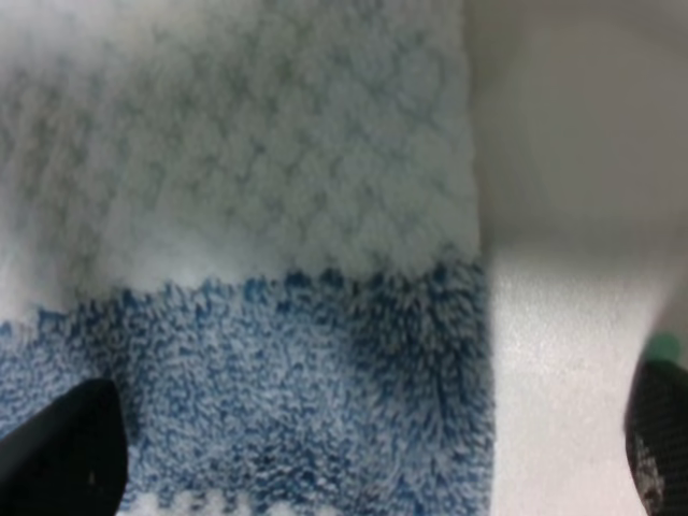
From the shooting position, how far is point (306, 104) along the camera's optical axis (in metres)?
0.100

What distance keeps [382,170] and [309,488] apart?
0.160ft

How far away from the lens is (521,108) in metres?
0.096

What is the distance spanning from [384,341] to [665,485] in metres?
0.049

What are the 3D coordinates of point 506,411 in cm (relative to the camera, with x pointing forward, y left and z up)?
(12.3, -3.0, -2.8)

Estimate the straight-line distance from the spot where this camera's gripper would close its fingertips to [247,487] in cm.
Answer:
2.8

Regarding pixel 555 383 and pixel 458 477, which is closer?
pixel 458 477

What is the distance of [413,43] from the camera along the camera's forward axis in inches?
3.69

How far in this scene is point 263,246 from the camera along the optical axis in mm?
111

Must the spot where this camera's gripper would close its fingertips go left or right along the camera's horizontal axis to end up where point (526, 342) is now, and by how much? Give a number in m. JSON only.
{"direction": "right", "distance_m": 0.028}

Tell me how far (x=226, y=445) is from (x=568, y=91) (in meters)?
0.089

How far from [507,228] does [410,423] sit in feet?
0.113

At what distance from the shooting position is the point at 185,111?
0.339 feet

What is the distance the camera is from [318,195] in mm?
107

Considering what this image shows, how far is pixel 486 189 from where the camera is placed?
103mm

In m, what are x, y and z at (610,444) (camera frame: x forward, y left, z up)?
(0.123, -0.049, -0.034)

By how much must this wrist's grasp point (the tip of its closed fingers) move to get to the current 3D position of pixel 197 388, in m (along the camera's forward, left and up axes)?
(0.001, 0.032, 0.006)

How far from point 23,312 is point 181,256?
0.116ft

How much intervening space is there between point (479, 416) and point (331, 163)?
0.178ft

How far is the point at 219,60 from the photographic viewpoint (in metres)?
0.099

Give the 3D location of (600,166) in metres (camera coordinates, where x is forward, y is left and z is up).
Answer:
(0.098, -0.038, 0.014)

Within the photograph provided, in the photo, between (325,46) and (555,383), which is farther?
(555,383)

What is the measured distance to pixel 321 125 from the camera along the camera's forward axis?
101 mm

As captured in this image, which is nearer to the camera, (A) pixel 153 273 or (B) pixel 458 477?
(B) pixel 458 477
